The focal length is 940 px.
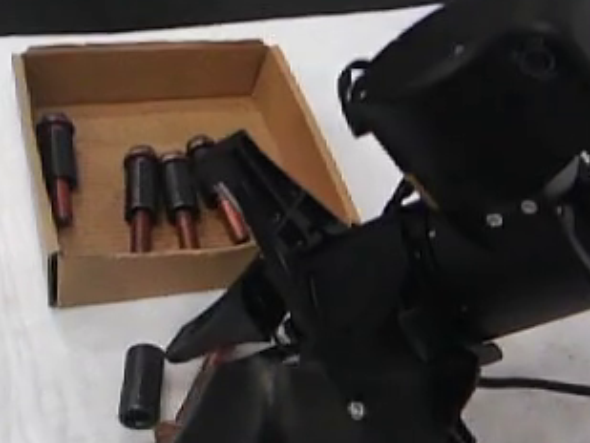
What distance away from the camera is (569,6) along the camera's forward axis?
287mm

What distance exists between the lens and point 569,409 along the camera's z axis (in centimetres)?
46.5

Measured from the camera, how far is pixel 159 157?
511mm

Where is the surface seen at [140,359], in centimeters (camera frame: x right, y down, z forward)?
(-6.8, 6.1, 41.4)

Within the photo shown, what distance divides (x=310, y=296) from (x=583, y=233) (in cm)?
9.7

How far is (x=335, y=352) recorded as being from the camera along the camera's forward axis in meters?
0.335

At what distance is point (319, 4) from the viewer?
0.669 meters

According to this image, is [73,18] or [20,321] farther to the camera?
[73,18]

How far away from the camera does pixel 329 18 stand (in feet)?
2.163

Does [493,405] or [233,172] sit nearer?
[233,172]

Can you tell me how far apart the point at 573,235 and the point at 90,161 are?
0.288 metres

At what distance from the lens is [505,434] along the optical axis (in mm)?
447

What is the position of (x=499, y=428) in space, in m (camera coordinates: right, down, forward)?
(0.095, 0.096, 0.449)

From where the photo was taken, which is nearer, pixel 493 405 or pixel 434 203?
pixel 434 203

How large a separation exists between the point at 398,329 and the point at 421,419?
0.031 meters

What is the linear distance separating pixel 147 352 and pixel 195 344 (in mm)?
40

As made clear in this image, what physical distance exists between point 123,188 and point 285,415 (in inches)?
16.28

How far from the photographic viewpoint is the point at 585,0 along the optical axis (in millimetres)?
294

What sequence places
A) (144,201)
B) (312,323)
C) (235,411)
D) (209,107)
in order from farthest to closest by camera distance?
1. (209,107)
2. (144,201)
3. (312,323)
4. (235,411)

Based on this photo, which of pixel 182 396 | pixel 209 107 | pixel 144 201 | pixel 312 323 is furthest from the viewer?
pixel 209 107

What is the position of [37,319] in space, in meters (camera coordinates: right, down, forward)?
(-0.120, 0.046, 0.437)

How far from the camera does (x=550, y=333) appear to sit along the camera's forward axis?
497 mm
